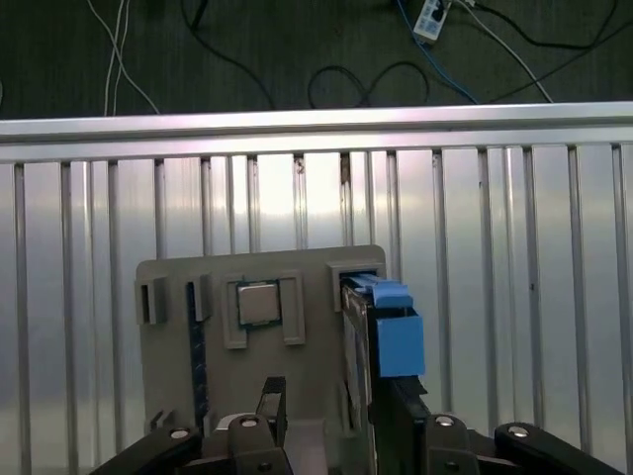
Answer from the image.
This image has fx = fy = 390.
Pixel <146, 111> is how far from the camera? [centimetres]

roughly 118.8 cm

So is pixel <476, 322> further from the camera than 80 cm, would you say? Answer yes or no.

no

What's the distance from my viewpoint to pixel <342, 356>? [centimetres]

roughly 32.4 cm

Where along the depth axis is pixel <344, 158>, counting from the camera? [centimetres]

roughly 34.2 cm

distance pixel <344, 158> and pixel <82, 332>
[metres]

roughly 0.269 m

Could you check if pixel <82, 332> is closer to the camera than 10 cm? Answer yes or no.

no

